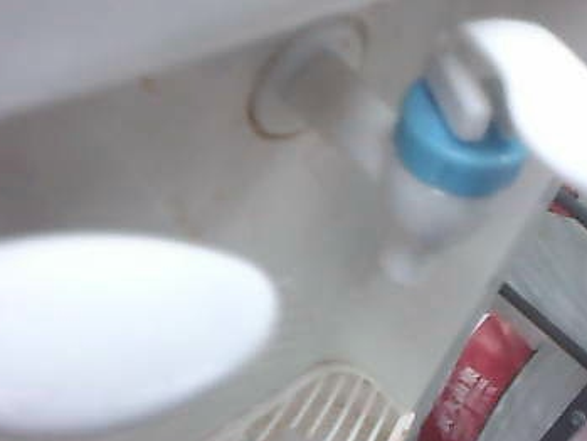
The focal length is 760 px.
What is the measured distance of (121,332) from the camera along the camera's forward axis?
0.218 ft

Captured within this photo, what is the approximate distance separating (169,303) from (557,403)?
615mm

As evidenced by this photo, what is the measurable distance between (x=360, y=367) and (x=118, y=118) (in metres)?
0.201

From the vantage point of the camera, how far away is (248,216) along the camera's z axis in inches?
7.66

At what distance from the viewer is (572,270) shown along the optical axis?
0.519 meters

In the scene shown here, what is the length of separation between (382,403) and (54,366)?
0.262 metres

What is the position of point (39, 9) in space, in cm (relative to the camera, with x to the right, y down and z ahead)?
(-2.1, -1.7, 6.3)

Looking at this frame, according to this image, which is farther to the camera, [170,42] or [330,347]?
[330,347]

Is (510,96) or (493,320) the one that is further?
(493,320)

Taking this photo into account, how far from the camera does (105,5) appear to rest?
0.067 meters

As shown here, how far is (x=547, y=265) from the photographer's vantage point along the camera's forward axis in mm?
537

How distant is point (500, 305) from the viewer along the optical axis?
59.3 cm

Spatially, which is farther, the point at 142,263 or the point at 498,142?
the point at 498,142

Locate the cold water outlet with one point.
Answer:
(456, 148)

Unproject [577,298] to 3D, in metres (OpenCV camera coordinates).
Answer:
(0.198, 0.054, 0.528)

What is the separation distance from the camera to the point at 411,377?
303 mm

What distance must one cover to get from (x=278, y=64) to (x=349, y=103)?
0.017m

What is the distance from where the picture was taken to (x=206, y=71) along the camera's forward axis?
147mm
